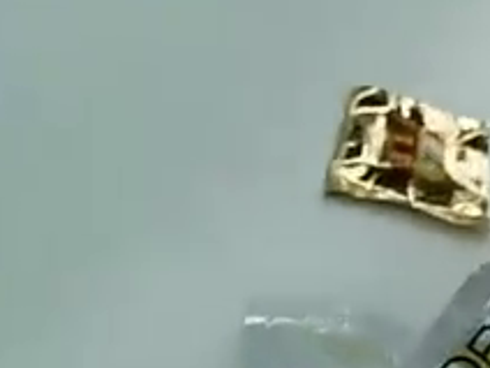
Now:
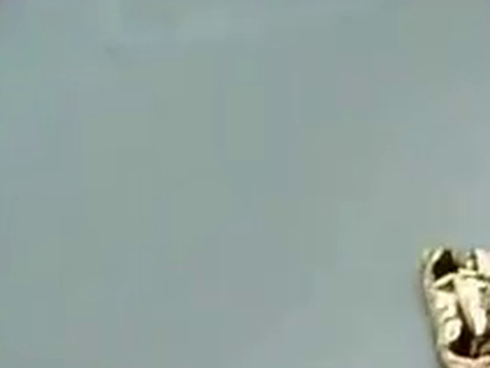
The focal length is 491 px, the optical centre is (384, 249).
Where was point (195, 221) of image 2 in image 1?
[74, 36]
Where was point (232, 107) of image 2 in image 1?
out of view
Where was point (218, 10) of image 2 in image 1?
out of view
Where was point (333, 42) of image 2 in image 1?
out of view
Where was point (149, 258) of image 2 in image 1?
[23, 71]
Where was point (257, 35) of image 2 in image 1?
out of view
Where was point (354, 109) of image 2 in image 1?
out of view
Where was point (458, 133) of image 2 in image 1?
out of view
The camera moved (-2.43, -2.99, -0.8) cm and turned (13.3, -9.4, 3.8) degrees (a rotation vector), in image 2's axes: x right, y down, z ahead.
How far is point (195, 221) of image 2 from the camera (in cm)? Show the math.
Same point in image 1: (74, 36)
Lens distortion: too large to triangulate
Estimated depth ≈ 22.3 cm
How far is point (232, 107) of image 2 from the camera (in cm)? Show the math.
Same point in image 1: out of view, so can't triangulate
Estimated depth ≈ 30.4 cm
